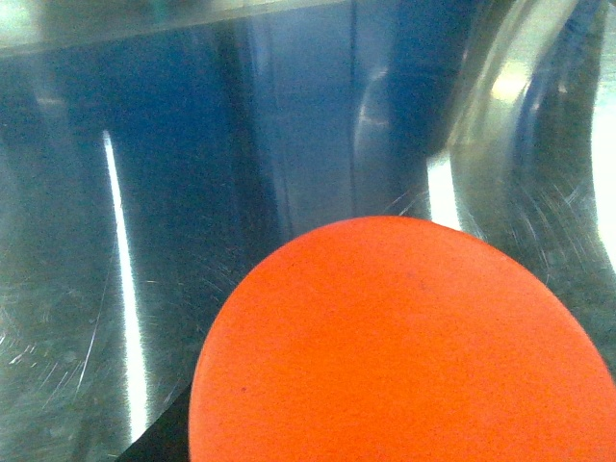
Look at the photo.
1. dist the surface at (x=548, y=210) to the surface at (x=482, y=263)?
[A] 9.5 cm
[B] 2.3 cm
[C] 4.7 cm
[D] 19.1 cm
[D] 19.1 cm
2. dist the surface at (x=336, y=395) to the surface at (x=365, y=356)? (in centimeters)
0.7 cm
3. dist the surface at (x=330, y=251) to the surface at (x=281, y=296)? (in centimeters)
1.2 cm
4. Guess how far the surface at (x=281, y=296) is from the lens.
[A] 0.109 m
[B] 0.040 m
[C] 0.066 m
[C] 0.066 m
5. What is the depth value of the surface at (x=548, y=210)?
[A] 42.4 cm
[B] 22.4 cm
[B] 22.4 cm
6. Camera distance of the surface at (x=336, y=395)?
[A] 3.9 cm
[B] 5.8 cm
[B] 5.8 cm
